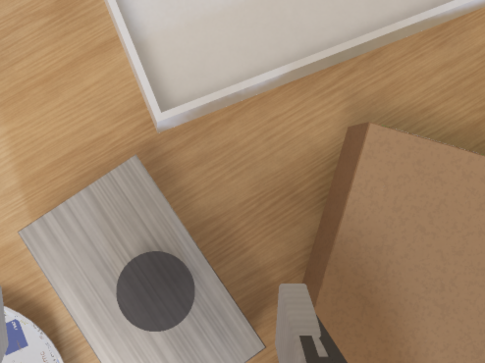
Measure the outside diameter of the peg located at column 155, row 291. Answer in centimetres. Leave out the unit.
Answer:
3
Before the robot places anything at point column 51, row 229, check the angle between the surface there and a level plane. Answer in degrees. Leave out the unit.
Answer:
0
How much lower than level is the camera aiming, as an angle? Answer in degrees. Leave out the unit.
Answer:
80
